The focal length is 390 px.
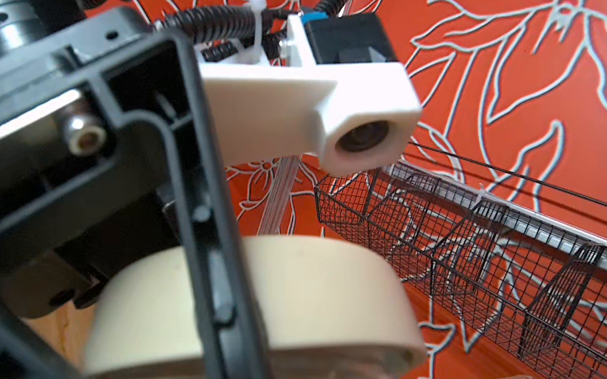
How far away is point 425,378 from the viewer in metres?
0.66

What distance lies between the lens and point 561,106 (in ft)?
1.83

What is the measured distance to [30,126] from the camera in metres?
0.07

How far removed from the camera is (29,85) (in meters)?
0.08

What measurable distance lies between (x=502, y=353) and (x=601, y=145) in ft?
0.93

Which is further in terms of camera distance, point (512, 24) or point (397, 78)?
point (512, 24)

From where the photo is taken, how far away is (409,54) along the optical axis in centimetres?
75.3

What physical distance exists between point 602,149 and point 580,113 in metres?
0.05

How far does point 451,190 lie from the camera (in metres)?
0.63

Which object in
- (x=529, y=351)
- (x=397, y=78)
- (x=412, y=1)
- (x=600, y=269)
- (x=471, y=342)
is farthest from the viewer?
(x=412, y=1)

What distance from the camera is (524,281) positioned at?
1.853ft

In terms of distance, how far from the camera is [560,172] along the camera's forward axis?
550 mm

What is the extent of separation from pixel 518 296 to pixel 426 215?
17.2 centimetres

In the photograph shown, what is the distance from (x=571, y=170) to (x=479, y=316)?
22.4 centimetres

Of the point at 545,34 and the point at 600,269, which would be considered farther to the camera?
the point at 545,34

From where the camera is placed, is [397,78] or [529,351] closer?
[397,78]

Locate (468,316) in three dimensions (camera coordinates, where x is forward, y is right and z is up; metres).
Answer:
(0.617, 0.244, -0.179)

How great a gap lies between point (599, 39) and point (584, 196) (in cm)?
19.1

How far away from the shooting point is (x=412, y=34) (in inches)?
29.62

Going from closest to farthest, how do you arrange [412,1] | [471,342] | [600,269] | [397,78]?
[397,78]
[600,269]
[471,342]
[412,1]

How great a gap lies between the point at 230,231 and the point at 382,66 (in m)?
0.11

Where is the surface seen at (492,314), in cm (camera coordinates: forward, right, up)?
(59.1, 26.7, -16.8)

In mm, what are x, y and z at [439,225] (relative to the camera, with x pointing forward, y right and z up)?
(665, 217, -56)
